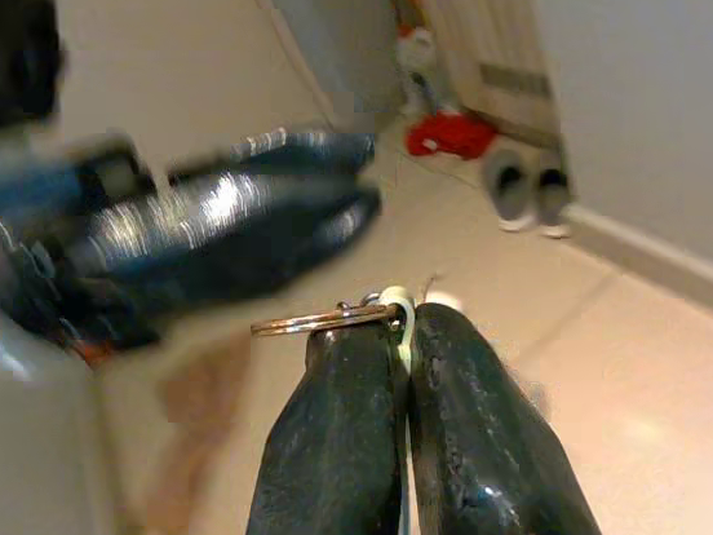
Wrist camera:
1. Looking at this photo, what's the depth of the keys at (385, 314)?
I'd estimate 8.8 cm.
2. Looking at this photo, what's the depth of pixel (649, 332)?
I'd estimate 83.7 cm.
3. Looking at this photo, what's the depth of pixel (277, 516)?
I'd estimate 5.7 cm.
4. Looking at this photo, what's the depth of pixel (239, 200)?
I'd estimate 10.6 cm.
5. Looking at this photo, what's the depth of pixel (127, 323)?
I'd estimate 12.4 cm.
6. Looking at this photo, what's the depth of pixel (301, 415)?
I'd estimate 6.7 cm.
